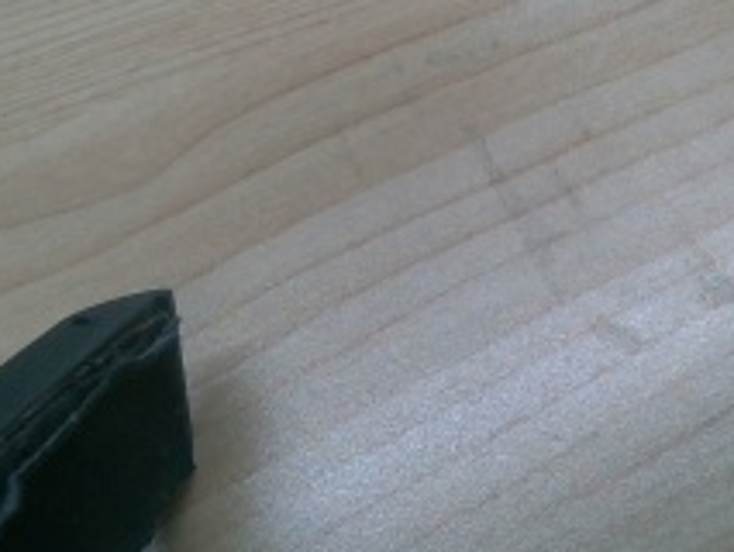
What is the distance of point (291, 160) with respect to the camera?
0.396ft

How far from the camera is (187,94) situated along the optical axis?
128 millimetres

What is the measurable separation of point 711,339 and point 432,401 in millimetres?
40

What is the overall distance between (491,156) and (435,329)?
3.0cm

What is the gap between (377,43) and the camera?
0.419ft

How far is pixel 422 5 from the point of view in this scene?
0.130 m

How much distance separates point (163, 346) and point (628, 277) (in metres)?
0.064

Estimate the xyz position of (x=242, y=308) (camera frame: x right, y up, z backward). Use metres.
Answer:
(-0.018, -0.005, -0.112)

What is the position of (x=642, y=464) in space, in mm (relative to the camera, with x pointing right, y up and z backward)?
(36, -25, -95)

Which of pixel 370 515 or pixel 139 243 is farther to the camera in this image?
pixel 139 243

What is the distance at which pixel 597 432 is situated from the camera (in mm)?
97

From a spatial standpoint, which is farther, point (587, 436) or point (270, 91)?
point (270, 91)

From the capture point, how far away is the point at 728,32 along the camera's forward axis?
120 millimetres

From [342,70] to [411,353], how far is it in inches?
2.00

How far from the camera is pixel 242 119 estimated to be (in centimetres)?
12.5

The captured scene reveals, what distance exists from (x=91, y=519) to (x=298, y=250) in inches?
2.02

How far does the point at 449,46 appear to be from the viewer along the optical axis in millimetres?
126

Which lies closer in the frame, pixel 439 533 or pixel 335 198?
pixel 439 533

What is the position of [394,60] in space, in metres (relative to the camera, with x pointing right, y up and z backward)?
(0.005, 0.036, -0.126)

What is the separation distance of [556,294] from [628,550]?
0.036 metres

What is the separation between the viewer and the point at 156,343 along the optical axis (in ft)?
0.272
